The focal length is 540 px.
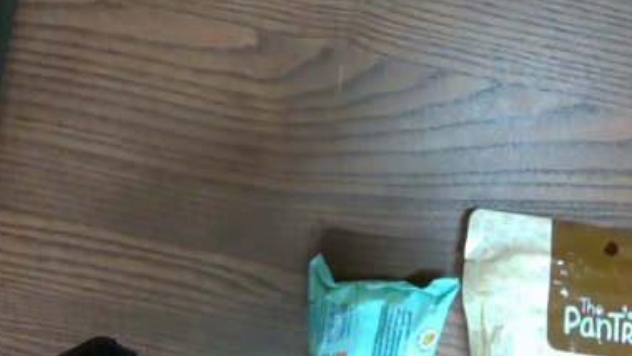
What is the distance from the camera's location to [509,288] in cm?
26.3

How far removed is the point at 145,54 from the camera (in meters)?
0.30

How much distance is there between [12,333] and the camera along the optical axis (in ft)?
1.05

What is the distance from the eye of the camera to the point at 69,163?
0.31 metres

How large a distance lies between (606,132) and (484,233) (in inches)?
3.43

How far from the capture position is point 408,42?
285 millimetres

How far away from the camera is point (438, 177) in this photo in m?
0.29

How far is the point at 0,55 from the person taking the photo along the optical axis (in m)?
0.31

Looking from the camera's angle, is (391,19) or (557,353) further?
(391,19)

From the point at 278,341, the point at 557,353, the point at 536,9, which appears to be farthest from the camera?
the point at 278,341

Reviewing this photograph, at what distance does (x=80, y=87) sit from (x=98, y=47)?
23mm

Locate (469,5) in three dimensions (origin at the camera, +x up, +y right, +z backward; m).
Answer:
(0.092, 0.082, -0.280)

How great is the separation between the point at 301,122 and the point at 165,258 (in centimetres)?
10.5

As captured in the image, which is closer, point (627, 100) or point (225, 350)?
point (627, 100)

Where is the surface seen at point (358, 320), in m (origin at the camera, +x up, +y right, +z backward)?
(-0.070, 0.022, -0.266)

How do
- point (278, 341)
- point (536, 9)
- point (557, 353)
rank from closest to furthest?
1. point (557, 353)
2. point (536, 9)
3. point (278, 341)

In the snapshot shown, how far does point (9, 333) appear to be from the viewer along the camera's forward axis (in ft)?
1.05

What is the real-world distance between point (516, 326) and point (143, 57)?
23.9 centimetres

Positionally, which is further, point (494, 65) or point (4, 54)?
point (4, 54)

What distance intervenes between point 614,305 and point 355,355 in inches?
5.30

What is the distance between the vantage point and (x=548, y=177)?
0.28 metres

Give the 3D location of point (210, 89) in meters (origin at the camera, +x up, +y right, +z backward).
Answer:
(0.047, -0.055, -0.299)

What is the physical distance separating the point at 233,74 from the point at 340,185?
0.269 feet
